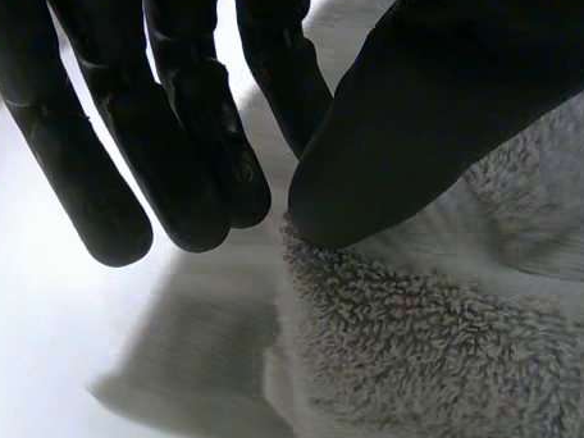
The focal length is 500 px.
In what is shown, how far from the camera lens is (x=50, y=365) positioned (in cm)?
31.5

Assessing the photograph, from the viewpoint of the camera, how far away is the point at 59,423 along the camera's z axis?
28.4 centimetres

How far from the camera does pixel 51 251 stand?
0.39 m

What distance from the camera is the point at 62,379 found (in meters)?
0.30

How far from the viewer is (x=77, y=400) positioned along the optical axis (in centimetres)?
29.1

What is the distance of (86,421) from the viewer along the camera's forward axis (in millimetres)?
278

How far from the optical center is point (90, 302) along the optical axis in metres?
0.34

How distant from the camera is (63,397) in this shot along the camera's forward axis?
29.6 cm

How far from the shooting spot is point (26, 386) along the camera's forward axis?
1.019 ft
